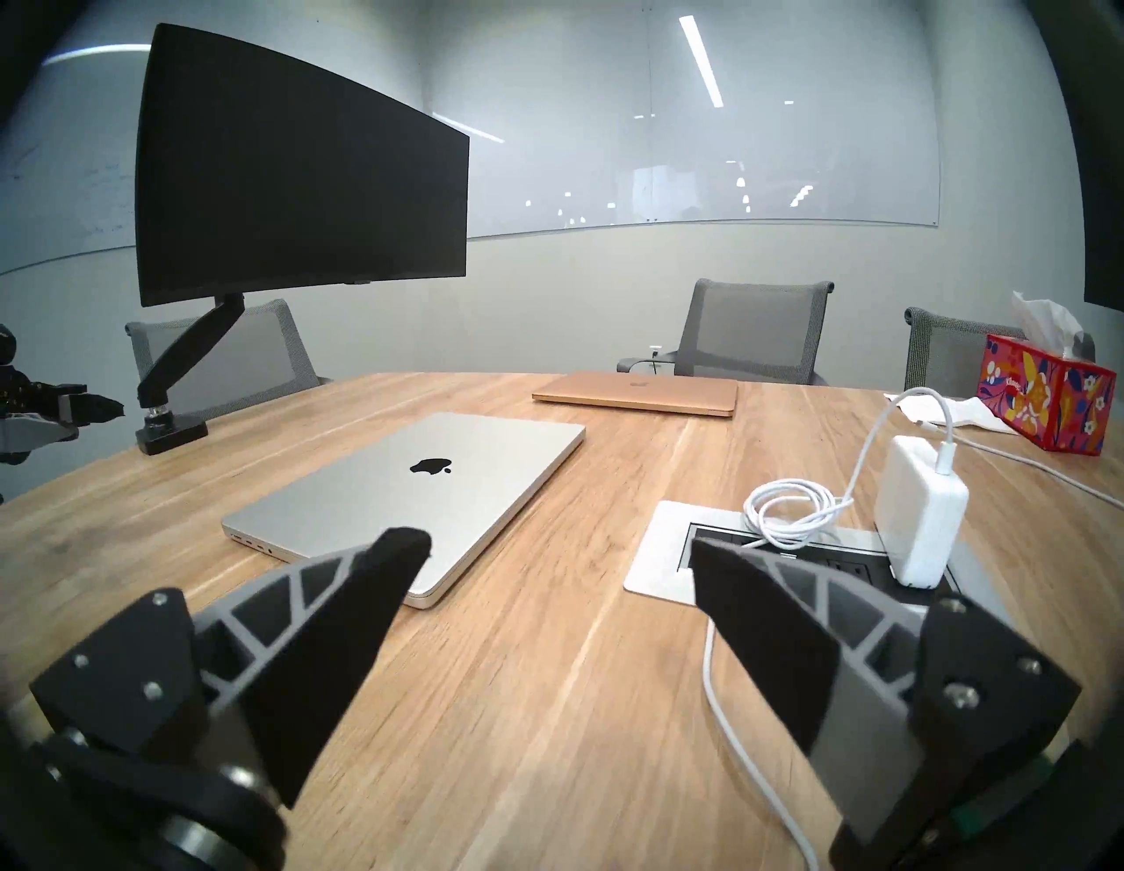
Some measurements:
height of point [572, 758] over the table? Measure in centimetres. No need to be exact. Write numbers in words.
Zero centimetres.
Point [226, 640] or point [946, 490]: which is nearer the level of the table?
Point [946, 490].
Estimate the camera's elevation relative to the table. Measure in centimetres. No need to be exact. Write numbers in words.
Eighteen centimetres.
